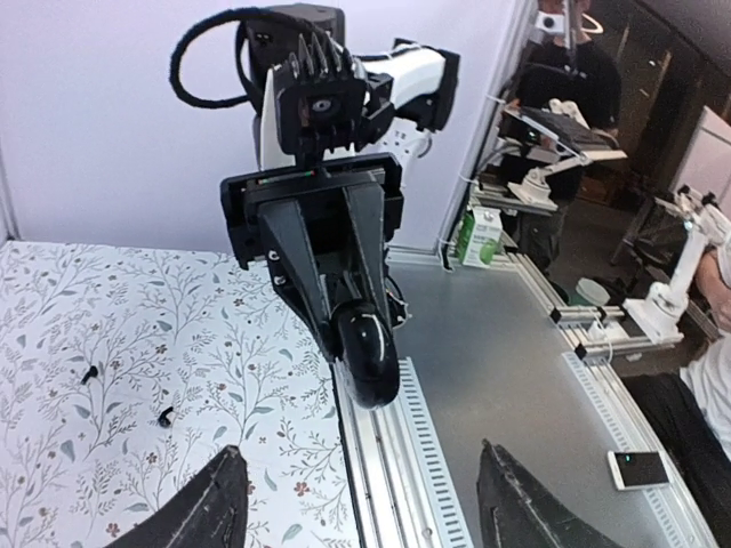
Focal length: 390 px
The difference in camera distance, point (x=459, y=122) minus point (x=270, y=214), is five hundred forty-seven millimetres.
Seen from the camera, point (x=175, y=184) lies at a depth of six hundred ninety-four millimetres.
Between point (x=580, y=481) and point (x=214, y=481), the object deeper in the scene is point (x=580, y=481).
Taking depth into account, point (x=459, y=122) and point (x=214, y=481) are seven hundred seventy-four millimetres apart.
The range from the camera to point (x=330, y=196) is one hundred ninety-three millimetres.
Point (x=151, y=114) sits six hundred six millimetres from the camera.
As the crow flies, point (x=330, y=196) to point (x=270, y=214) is thirty-two millimetres.
